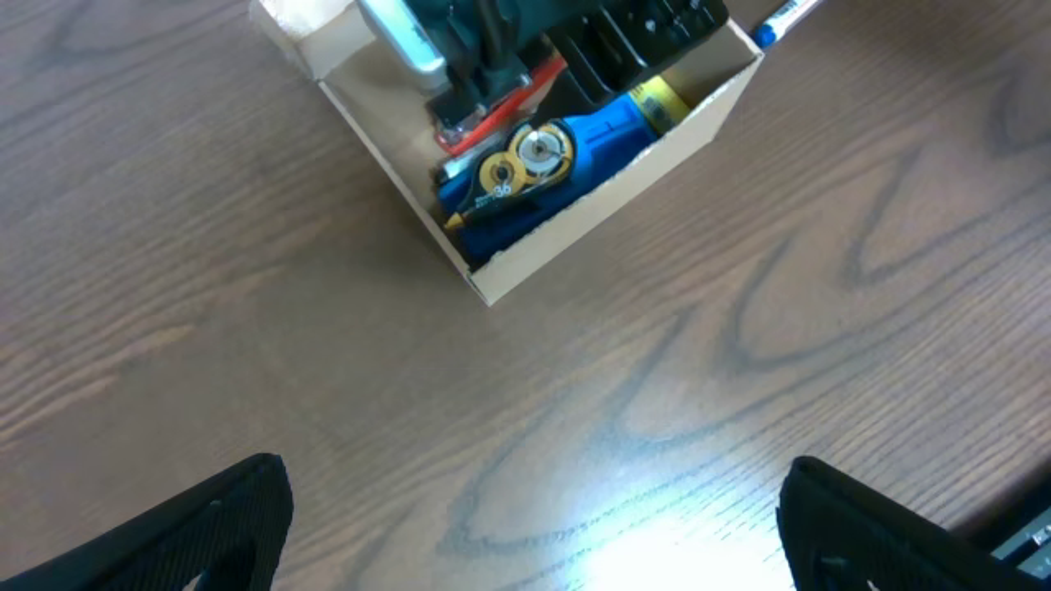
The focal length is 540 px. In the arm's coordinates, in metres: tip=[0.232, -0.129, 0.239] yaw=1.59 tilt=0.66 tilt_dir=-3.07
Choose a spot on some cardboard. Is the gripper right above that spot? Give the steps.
Cardboard: at (358, 68)
Where the gripper would land: (541, 428)
Error right in the picture ≈ -0.101 m
Error up in the picture ≈ 0.196 m
Picture right, in the arm's axes = (cos(yaw), sin(yaw)) = (cos(1.59), sin(1.59)) = (-0.019, 1.000)
Picture up, in the arm's axes = (-sin(yaw), cos(yaw)) = (-1.000, -0.019)
Move = error right * picture right + error up * picture up = -0.101 * (-0.019, 1.000) + 0.196 * (-1.000, -0.019) = (-0.194, -0.105) m
New position = tip + move = (0.232, -0.129) + (-0.194, -0.105) = (0.038, -0.234) m
Distance to move = sqrt((-0.194)^2 + (-0.105)^2) = 0.221 m
Lined up (within 0.02 m)? 0.221 >= 0.02, so no
